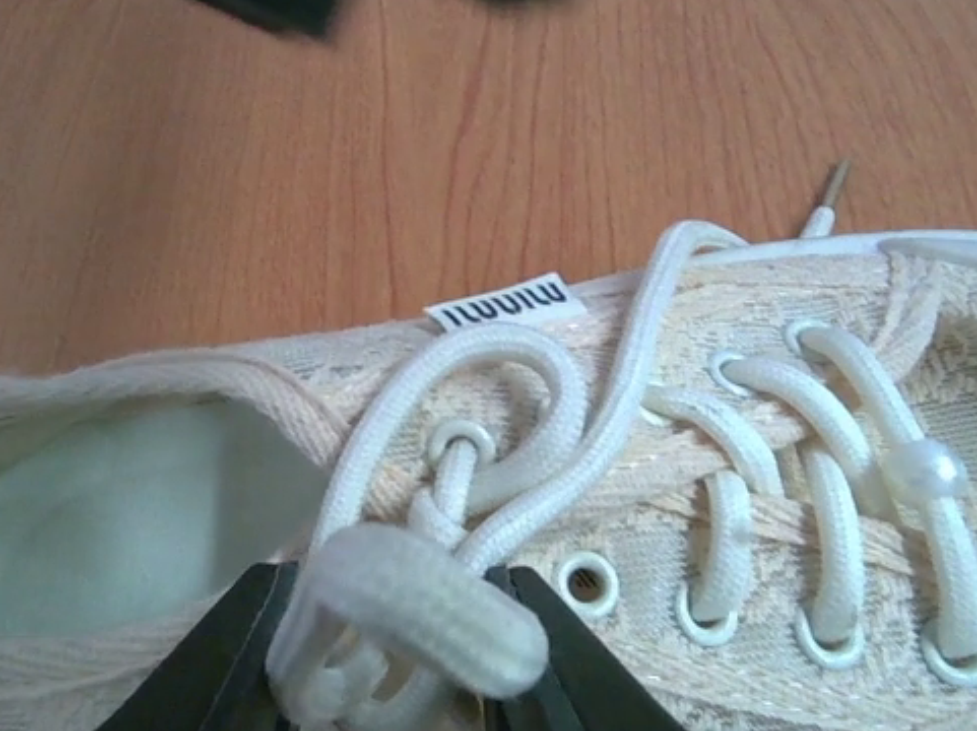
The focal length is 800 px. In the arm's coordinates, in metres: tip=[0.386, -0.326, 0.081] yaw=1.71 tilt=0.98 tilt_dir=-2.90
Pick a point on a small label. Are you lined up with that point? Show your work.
Small label: pixel (539, 301)
Where the gripper would land if it went straight down: (394, 617)
Offset right in the image: about 0.021 m
Offset up in the image: about 0.048 m
Image right, in the arm's axes = (cos(yaw), sin(yaw)) = (cos(1.71), sin(1.71)) = (-0.139, 0.990)
Image up, in the arm's axes = (-sin(yaw), cos(yaw)) = (-0.990, -0.139)
Move = offset right * image right + offset up * image up = 0.021 * (-0.139, 0.990) + 0.048 * (-0.990, -0.139) = (-0.050, 0.014) m
New position = tip + move = (0.386, -0.326) + (-0.050, 0.014) = (0.336, -0.312) m
Length of the move = sqrt((-0.050)^2 + 0.014^2) = 0.052 m
Lined up (within 0.02 m)? 0.052 >= 0.02, so no
